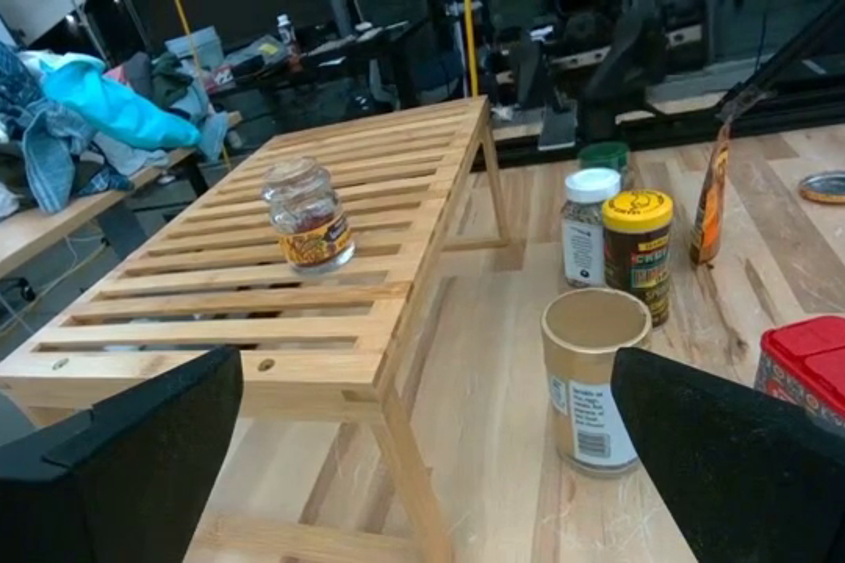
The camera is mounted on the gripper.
If the gripper needs to reach the tan-lidded jar located at <598, 319>, does it go left or right from the camera's viewpoint?
(1) right
(2) left
1
Is the statement 'the yellow-lidded jar located at <636, 210> is to the right of the gripper, as the camera sees it' true or false?
(1) true
(2) false
1
